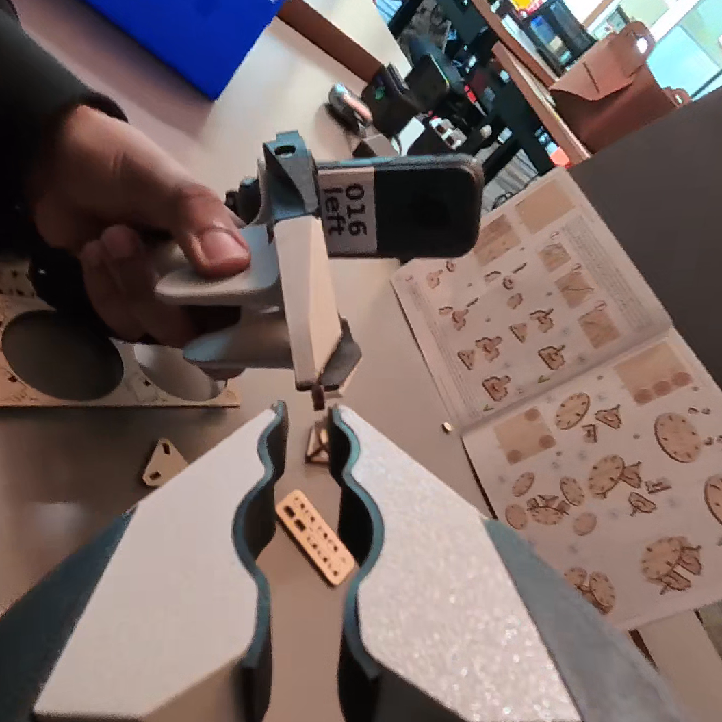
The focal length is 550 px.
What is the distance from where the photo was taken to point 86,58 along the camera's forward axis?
0.43m

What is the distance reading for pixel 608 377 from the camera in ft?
1.42

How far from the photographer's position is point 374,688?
2.56 inches

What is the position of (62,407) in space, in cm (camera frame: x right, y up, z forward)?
(-13.4, -2.3, 23.4)

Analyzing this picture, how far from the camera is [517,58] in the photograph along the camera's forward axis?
8.041 feet

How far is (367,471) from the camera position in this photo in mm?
105

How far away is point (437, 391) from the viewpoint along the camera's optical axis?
48.8cm

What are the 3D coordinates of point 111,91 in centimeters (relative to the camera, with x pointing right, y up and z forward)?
(-18.5, 18.7, 42.6)

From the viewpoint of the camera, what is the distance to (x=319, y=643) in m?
0.25

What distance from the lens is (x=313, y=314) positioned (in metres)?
0.16

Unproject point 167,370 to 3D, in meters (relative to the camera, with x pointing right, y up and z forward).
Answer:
(-0.105, -0.009, 0.288)

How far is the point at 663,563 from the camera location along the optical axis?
0.37 m
